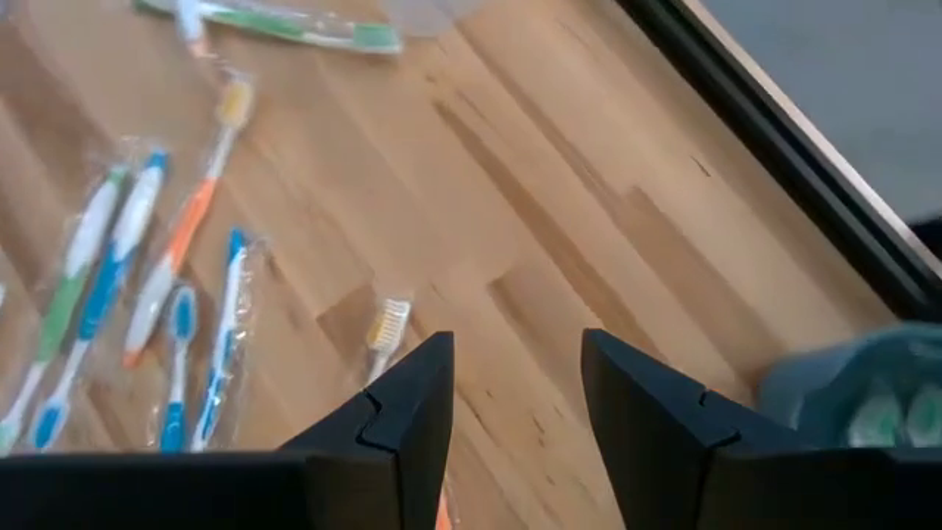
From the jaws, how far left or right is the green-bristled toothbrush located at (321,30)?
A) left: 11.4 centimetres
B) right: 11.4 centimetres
A)

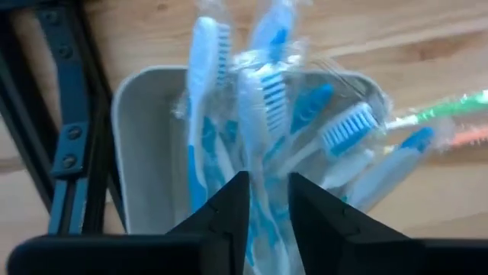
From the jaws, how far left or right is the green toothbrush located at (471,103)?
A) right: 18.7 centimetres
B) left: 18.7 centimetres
A)

